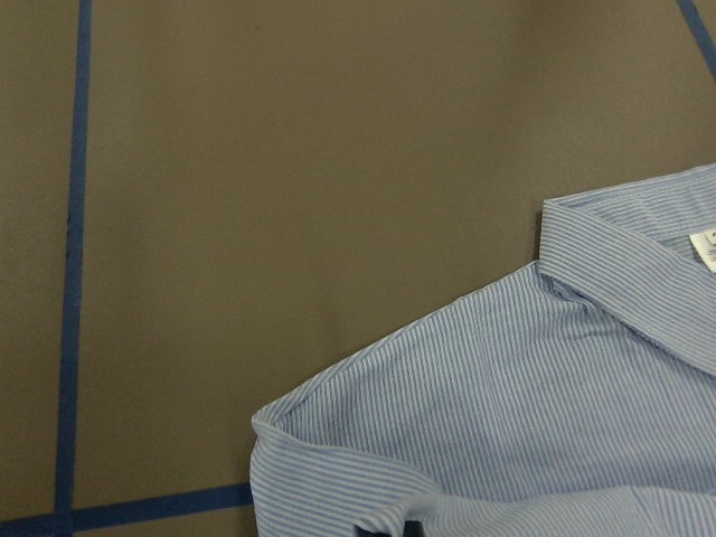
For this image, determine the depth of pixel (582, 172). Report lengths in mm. It's 295 millimetres away.
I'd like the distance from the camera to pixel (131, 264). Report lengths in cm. Depth: 29.4 centimetres.
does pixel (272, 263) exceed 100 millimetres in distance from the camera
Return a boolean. true
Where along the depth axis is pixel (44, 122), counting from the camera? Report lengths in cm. 33.2 centimetres or so.
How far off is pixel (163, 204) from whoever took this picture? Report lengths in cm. Roughly 30.6 centimetres.
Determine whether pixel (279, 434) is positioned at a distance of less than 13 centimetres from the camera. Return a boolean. false
